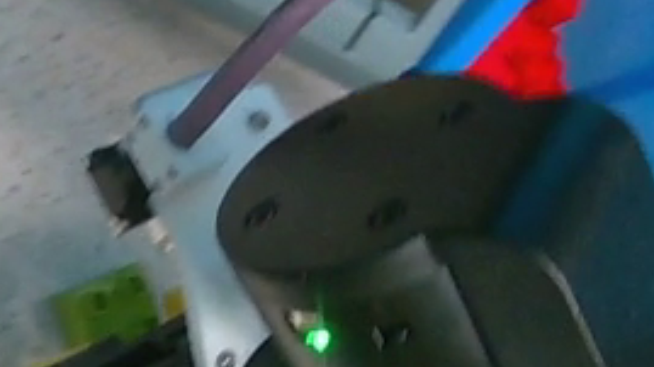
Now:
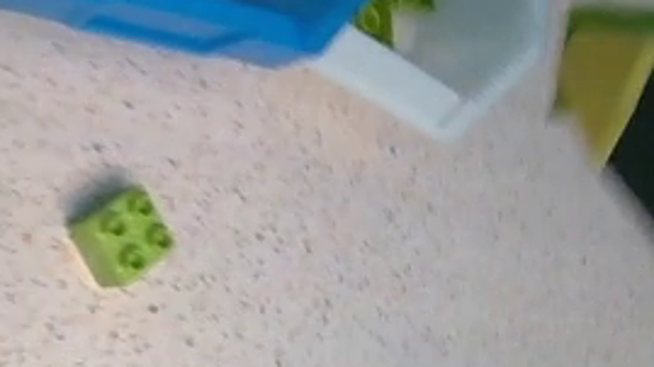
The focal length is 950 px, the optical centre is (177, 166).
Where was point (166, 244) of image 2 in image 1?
hidden
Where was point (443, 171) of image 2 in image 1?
out of view
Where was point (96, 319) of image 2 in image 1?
out of view
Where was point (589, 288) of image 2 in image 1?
out of view
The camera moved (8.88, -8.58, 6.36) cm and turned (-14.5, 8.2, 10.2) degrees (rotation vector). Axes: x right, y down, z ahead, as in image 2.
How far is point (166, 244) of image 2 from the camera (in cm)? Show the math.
In image 1: hidden, so can't triangulate
Depth ≈ 39.7 cm
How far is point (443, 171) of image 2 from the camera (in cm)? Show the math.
In image 1: out of view, so can't triangulate
Depth ≈ 54.4 cm
